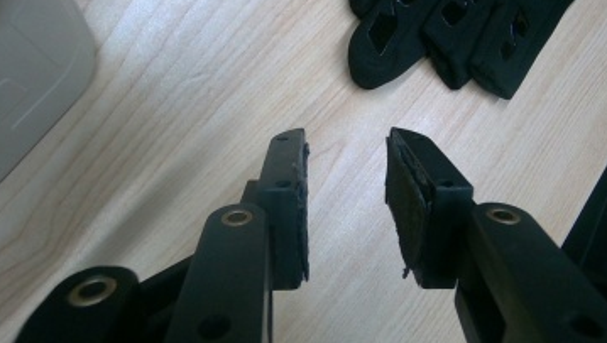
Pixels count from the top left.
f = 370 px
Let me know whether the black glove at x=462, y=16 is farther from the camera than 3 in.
yes

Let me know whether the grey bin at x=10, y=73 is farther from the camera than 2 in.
yes

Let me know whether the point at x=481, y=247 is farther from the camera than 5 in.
no

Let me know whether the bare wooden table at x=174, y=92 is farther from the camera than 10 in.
no

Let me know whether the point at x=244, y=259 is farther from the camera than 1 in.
yes

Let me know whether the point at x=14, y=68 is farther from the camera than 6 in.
no

